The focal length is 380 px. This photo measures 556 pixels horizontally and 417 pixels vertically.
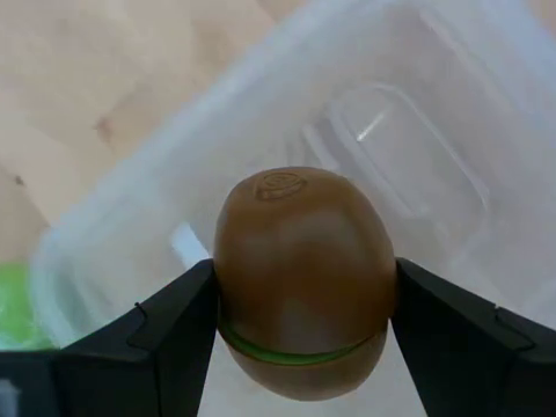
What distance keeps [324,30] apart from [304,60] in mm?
15

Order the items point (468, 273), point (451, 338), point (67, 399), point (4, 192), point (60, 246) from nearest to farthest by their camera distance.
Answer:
point (67, 399) < point (451, 338) < point (60, 246) < point (468, 273) < point (4, 192)

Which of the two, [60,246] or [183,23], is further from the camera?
[183,23]

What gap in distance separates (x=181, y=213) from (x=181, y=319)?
4.01 inches

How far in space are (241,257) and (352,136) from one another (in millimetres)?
92

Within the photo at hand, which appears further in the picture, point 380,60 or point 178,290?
point 380,60

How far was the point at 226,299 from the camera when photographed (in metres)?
0.09

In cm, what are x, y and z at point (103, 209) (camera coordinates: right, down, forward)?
(-8.1, 0.0, 17.1)

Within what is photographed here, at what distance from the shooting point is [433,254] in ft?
0.51

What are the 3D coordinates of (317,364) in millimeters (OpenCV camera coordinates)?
(9, 35, 83)

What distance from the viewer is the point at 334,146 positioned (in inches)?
6.25

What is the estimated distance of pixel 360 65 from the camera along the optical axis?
0.511ft

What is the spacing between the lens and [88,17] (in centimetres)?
16.8

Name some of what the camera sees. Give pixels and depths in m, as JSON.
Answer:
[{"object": "kiwi", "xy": [305, 278], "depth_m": 0.080}]

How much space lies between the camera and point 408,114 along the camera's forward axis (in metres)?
0.15

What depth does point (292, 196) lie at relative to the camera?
3.40 inches

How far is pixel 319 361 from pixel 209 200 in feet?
0.32

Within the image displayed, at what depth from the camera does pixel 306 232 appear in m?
0.08
